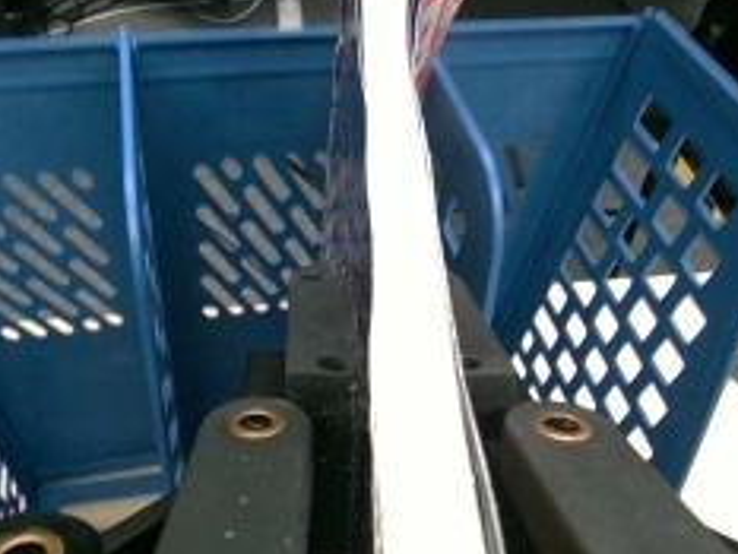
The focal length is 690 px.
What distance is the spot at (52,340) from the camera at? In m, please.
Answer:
0.278 m.
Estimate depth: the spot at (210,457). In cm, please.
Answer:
6.7 cm.
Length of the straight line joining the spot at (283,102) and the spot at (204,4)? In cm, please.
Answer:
195.2 cm.
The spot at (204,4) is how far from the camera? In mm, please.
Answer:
1971 mm.
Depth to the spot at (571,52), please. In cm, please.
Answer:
23.6 cm.
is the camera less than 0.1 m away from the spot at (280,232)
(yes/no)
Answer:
No.
